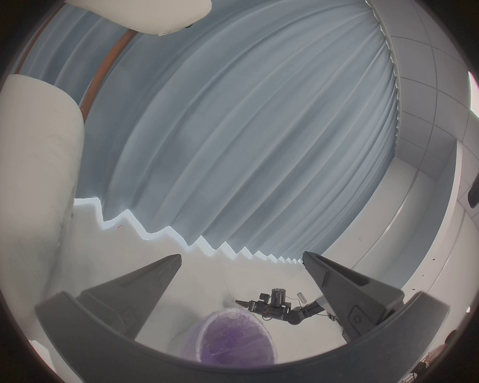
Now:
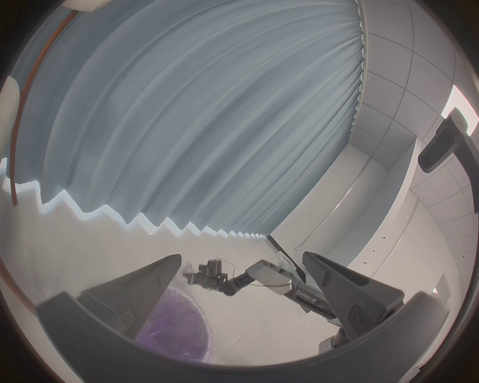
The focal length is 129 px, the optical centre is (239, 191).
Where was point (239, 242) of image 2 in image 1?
[287, 268]
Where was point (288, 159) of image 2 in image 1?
[340, 182]
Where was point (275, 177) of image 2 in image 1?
[327, 201]
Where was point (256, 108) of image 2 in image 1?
[313, 137]
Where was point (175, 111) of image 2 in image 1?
[243, 144]
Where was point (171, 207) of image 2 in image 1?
[231, 232]
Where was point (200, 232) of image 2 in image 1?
[251, 256]
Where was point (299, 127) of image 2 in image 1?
[350, 148]
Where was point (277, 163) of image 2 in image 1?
[330, 187]
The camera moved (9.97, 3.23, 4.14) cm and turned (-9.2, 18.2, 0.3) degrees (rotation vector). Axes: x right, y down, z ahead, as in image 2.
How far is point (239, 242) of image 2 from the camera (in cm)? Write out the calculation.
Same point in image 1: (287, 268)
Lens distortion: too large to triangulate
Depth ≈ 140.2 cm
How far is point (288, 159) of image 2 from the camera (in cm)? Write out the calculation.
Same point in image 1: (340, 182)
Lens distortion: too large to triangulate
Depth ≈ 108.8 cm
